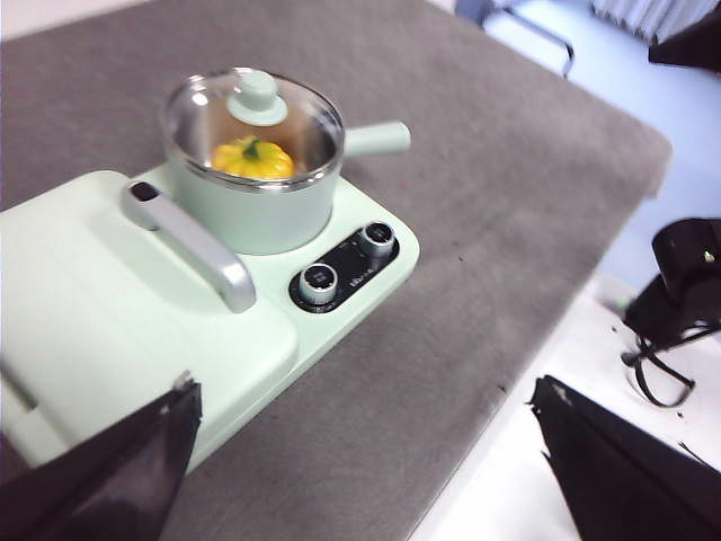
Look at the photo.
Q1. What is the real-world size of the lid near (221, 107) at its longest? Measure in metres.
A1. Around 0.154 metres long.

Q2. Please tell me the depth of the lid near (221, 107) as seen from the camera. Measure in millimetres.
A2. It's 453 millimetres away.

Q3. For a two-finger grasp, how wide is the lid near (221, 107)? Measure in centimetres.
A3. roughly 10.1 centimetres

